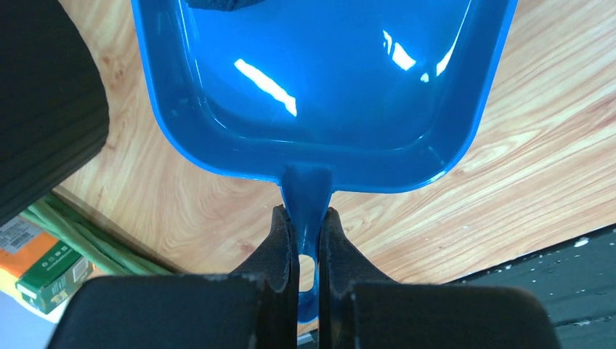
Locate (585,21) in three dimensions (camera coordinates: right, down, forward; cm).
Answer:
(10.8, -6.2, 12.4)

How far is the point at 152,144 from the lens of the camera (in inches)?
9.47

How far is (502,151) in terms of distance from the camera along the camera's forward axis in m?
0.163

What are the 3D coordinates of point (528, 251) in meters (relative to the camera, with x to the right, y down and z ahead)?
(0.134, 0.046, 0.194)

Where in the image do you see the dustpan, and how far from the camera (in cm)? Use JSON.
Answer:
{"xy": [319, 80], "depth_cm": 12.3}

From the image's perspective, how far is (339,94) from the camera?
0.125 meters

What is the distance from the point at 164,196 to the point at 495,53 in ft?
0.865

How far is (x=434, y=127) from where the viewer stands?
12.3 cm

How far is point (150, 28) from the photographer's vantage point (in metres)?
0.106

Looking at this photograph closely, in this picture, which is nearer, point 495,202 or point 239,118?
point 239,118

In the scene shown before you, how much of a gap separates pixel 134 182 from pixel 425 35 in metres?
0.263

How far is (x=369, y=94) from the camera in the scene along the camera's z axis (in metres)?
0.123

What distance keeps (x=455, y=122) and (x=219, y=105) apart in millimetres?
93

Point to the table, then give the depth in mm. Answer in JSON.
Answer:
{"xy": [508, 167], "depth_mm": 167}

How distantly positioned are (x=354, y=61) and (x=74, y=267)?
391mm

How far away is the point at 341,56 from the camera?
0.118 metres

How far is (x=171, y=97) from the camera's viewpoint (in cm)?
12.0

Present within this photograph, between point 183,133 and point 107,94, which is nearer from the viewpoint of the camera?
point 183,133

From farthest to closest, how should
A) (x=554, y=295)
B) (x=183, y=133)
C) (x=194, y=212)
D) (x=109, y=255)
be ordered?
1. (x=109, y=255)
2. (x=194, y=212)
3. (x=554, y=295)
4. (x=183, y=133)
